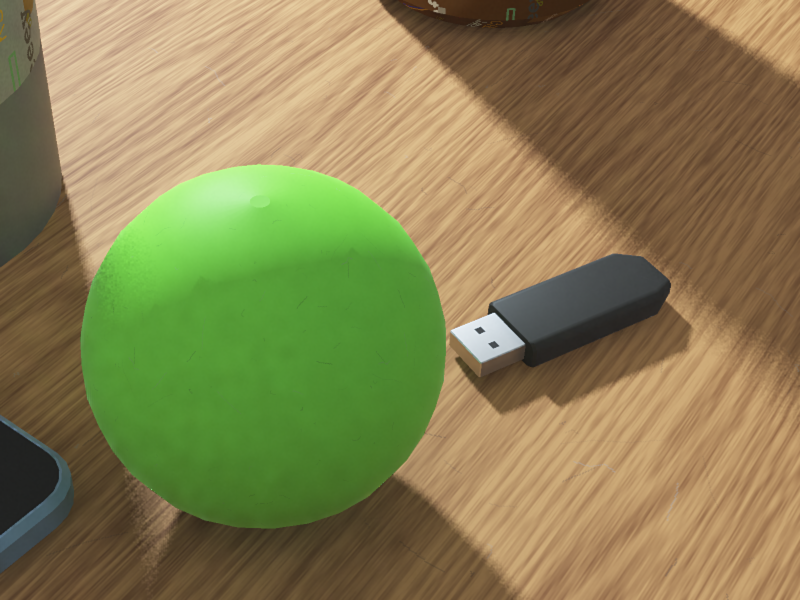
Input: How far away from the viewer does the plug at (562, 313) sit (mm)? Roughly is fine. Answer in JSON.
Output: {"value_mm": 305}
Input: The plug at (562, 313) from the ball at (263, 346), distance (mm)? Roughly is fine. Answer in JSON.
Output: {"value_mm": 100}
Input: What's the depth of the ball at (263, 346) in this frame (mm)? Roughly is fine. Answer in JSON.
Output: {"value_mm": 223}
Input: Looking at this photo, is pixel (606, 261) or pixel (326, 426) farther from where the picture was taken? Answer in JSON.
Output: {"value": "pixel (606, 261)"}
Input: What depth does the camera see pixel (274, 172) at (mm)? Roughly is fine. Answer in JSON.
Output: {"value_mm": 244}
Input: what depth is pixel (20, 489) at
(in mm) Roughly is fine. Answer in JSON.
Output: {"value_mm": 261}
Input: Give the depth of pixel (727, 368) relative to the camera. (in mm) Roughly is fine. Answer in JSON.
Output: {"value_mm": 305}
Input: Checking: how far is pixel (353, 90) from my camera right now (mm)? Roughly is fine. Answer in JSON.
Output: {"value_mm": 383}
